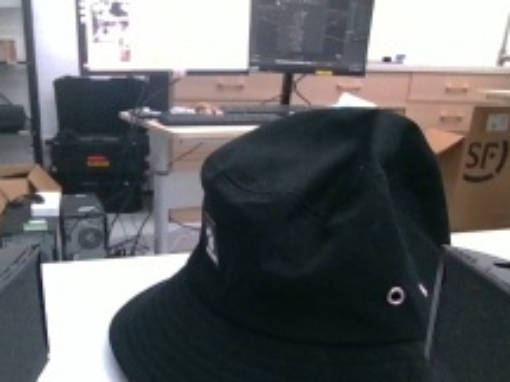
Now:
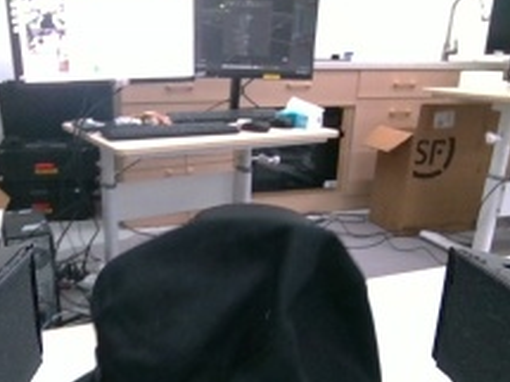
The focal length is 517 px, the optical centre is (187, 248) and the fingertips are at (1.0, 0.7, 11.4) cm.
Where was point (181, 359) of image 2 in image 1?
[288, 199]
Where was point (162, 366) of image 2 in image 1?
[272, 203]
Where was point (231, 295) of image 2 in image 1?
[327, 160]
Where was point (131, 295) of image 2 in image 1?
[240, 163]
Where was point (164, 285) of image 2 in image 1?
[269, 157]
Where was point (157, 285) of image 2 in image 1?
[262, 157]
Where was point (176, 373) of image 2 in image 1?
[284, 209]
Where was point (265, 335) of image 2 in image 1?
[361, 178]
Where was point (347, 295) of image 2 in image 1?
[423, 176]
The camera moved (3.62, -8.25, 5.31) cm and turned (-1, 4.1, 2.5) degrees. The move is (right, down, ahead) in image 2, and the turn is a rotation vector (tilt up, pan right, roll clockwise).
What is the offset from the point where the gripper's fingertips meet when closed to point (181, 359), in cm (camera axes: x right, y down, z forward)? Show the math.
In image 1: (288, 199)
Lens distortion: small
Corrected for the turn = (288, 199) rotated by (1, -4.1, -2.5) degrees = (248, 187)
Shift in y = 187 - 359 = -172 px
Pixels from centre = 187 - 248 = -61 px
Depth = (focal length × move down - pixels from centre × move ahead) / shift = (517 × (-8.25) - (-61) × 5.31) / (-172) = (-4265.25 - (-323.91)) / (-172) = -3941.34 / (-172) = 22.9 cm
Right of the camera = (x - centre x) × depth / focal length = (181 - 187) × 22.9 / 517 = -0.3 cm
Down from the camera = (y - centre y) × depth / focal length = (359 - 248) × 22.9 / 517 = 4.9 cm
From the fingertips = (right, down, depth) - fingertips = (-0.3, 4.9, 22.9) - (1.0, 0.7, 11.4) = (-1.3, 4.2, 11.5) cm
Between the fingers? no
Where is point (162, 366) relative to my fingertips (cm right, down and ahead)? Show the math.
In image 1: (272, 203)
Lens distortion: small
Corrected for the turn = (272, 203) rotated by (1, -4.1, -2.5) degrees = (232, 192)
Shift in y = 192 - 366 = -174 px
Pixels from centre = 192 - 248 = -56 px
Depth = (focal length × move down - pixels from centre × move ahead) / shift = (517 × (-8.25) - (-56) × 5.31) / (-174) = (-4265.25 - (-297.36)) / (-174) = -3967.89 / (-174) = 22.8 cm
Right of the camera = (x - centre x) × depth / focal length = (162 - 187) × 22.8 / 517 = -1.1 cm
Down from the camera = (y - centre y) × depth / focal length = (366 - 248) × 22.8 / 517 = 5.2 cm
From the fingertips = (right, down, depth) - fingertips = (-1.1, 5.2, 22.8) - (1.0, 0.7, 11.4) = (-2.1, 4.5, 11.4) cm
Between the fingers? no
